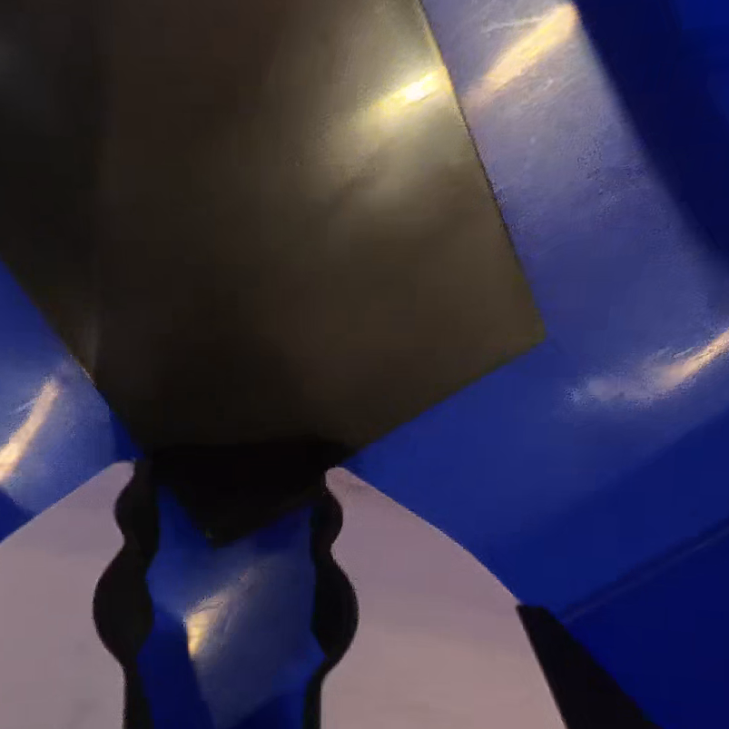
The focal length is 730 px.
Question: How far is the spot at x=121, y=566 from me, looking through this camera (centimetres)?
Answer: 9.3

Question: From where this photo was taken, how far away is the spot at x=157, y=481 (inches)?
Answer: 5.4

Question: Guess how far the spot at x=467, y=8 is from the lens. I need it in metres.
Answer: 0.125

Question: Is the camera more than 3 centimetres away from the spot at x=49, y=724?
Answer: yes

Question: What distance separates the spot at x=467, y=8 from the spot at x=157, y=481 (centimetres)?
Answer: 9.1

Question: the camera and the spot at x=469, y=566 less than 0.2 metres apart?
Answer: yes

